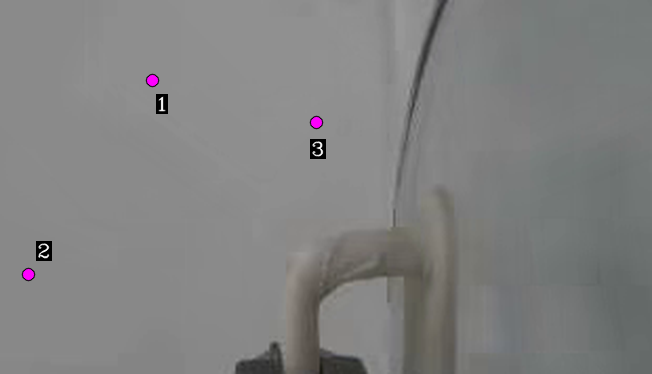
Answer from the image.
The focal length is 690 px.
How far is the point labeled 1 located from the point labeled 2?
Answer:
Measured point to point, the point labeled 1 and the point labeled 2 are 17.5 centimetres apart.
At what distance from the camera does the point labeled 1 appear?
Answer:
The camera sees the point labeled 1 at a depth of 51.1 centimetres.
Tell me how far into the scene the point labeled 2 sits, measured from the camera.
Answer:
Relative to the camera, the point labeled 2 sits at a depth of 50.7 centimetres.
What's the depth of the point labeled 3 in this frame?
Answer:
The distance between the camera and the point labeled 3 comes out to 53.3 centimetres.
